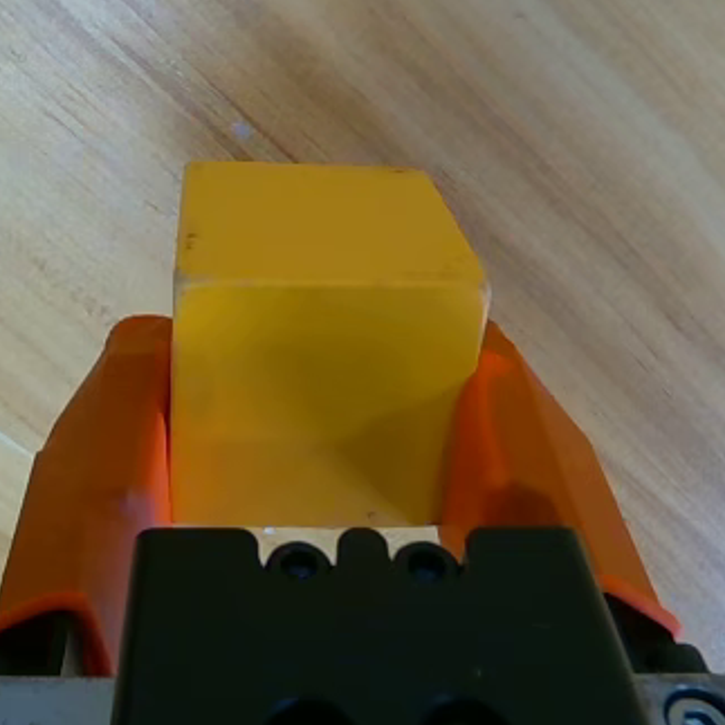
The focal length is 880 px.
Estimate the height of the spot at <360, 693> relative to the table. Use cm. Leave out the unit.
13
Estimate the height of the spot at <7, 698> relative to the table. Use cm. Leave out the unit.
13
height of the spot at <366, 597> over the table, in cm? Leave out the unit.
13
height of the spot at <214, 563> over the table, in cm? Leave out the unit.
12
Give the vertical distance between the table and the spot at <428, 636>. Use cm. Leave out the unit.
13
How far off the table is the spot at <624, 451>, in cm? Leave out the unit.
0
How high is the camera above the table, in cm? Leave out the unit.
18
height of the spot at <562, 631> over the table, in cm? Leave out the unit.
13
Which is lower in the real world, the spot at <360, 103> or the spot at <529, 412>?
spot at <360, 103>
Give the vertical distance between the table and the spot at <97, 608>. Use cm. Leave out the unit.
12
